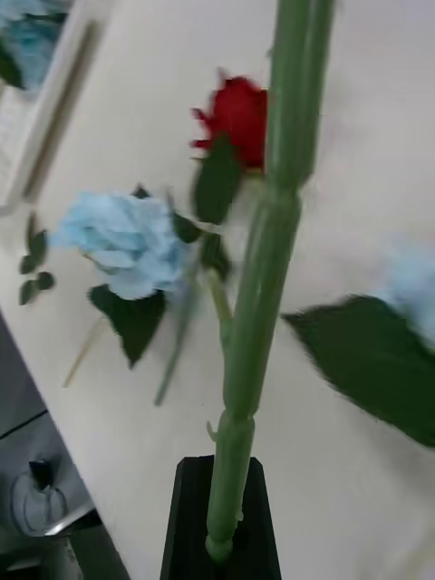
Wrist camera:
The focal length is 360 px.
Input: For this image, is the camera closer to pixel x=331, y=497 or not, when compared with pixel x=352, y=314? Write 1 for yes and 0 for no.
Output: 0
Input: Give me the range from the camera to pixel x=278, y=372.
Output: 289mm
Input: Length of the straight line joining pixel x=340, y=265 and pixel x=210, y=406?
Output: 170mm
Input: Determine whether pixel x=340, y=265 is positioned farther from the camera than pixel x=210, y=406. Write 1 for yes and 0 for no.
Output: 0
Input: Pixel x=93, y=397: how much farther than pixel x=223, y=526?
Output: 360mm
